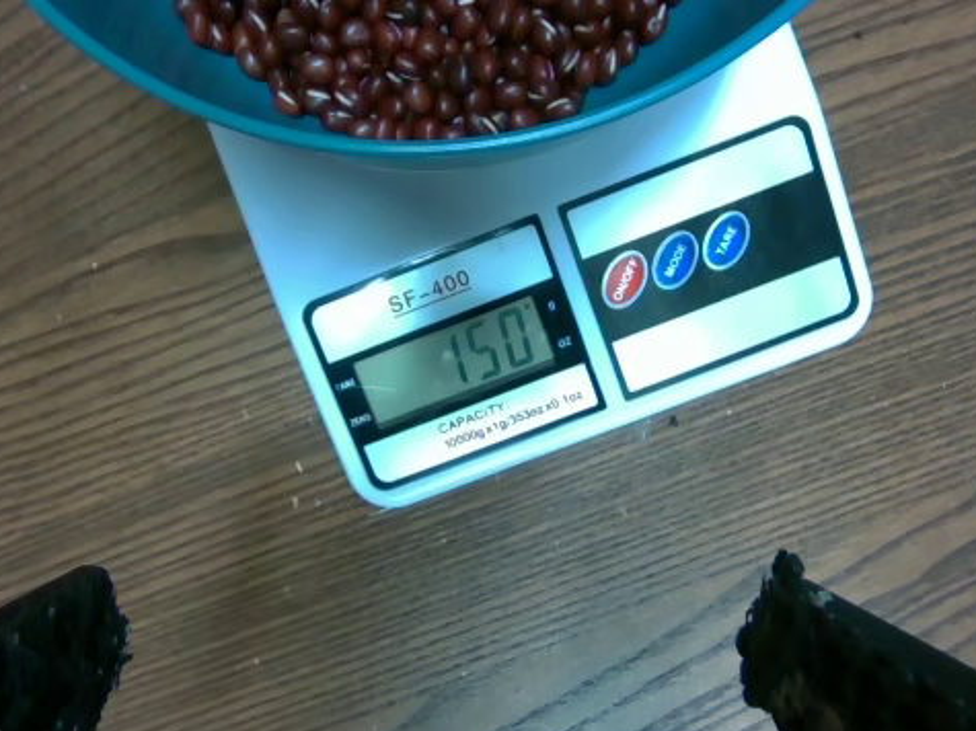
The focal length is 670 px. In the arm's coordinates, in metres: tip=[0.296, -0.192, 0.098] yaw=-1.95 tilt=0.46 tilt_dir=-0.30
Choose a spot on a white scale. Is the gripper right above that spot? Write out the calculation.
White scale: pixel (524, 298)
Spot straight below the gripper: (457, 493)
Offset right in the image ≈ 0.018 m
Offset up in the image ≈ 0.054 m
Image right, in the arm's axes = (cos(yaw), sin(yaw)) = (cos(-1.95), sin(-1.95)) = (-0.370, -0.929)
Image up, in the arm's axes = (-sin(yaw), cos(yaw)) = (0.929, -0.370)
Move = offset right × image right + offset up × image up = 0.018 × (-0.370, -0.929) + 0.054 × (0.929, -0.370) = (0.044, -0.037) m
Goal = tip + move = (0.296, -0.192) + (0.044, -0.037) = (0.340, -0.229) m
Distance to move = √(0.044² + (-0.037)²) = 0.057 m
Lined up (within 0.02 m)? 0.057 ≥ 0.02, so no
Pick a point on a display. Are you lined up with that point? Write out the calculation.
Display: pixel (494, 348)
Spot straight below the gripper: (457, 493)
Offset right in the image ≈ 0.010 m
Offset up in the image ≈ 0.040 m
Image right, in the arm's axes = (cos(yaw), sin(yaw)) = (cos(-1.95), sin(-1.95)) = (-0.370, -0.929)
Image up, in the arm's axes = (-sin(yaw), cos(yaw)) = (0.929, -0.370)
Move = offset right × image right + offset up × image up = 0.010 × (-0.370, -0.929) + 0.040 × (0.929, -0.370) = (0.033, -0.024) m
Goal = tip + move = (0.296, -0.192) + (0.033, -0.024) = (0.329, -0.216) m
Distance to move = √(0.033² + (-0.024)²) = 0.041 m
Lined up (within 0.02 m)? 0.041 ≥ 0.02, so no
